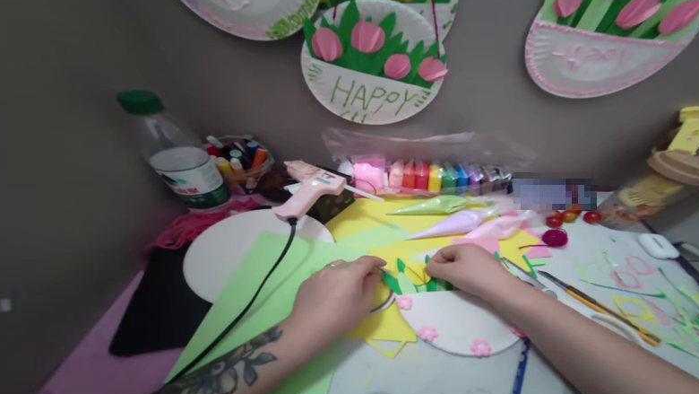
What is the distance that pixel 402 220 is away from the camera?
1.445ft

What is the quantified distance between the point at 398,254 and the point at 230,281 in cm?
20.8

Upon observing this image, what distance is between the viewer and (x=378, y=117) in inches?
15.96

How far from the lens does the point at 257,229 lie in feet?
1.370

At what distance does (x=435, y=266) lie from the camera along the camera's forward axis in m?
0.326

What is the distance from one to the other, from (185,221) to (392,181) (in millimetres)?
311

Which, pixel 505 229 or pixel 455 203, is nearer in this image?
pixel 505 229

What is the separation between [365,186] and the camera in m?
0.468

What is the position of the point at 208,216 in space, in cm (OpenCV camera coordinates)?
(-19.7, 3.8, 44.7)

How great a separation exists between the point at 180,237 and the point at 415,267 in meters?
0.303

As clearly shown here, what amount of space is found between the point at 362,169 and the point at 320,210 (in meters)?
0.121

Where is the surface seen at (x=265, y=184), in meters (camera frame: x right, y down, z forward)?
(-0.123, -0.025, 0.458)

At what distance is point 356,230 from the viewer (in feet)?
1.413

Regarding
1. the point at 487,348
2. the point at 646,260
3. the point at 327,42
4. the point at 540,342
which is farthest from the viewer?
the point at 646,260

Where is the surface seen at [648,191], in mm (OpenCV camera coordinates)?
(457, -13, 361)

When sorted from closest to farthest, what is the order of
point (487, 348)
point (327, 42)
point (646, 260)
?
point (487, 348), point (327, 42), point (646, 260)

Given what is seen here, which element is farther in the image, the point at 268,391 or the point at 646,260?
the point at 646,260

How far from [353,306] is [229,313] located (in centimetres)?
14.3

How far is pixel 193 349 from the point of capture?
0.303 metres

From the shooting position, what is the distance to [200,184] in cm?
40.5

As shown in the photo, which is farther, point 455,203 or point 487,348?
point 455,203

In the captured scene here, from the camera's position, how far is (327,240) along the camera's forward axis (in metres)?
0.400

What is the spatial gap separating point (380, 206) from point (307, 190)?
0.137 metres
